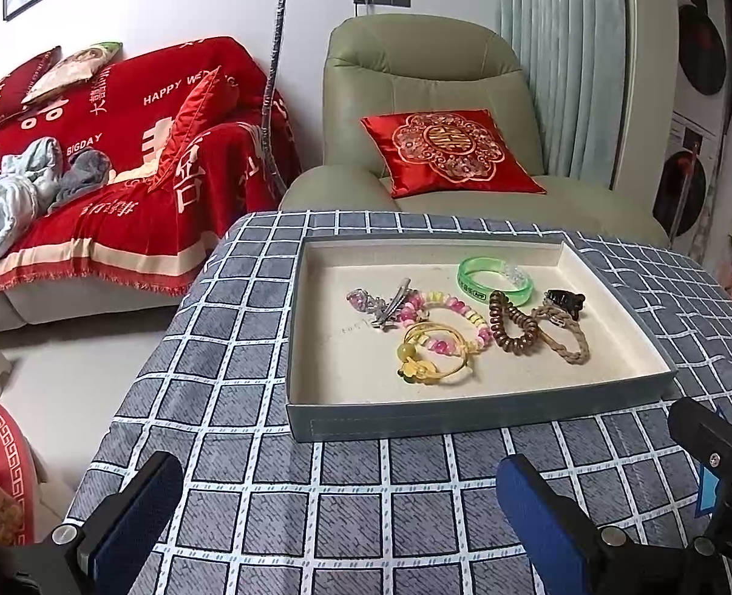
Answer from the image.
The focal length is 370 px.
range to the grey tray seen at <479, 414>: 0.204 m
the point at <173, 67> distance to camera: 1.153 m
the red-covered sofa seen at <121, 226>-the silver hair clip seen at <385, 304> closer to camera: the silver hair clip
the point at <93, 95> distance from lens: 1.100 m
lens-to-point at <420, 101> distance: 1.120 m
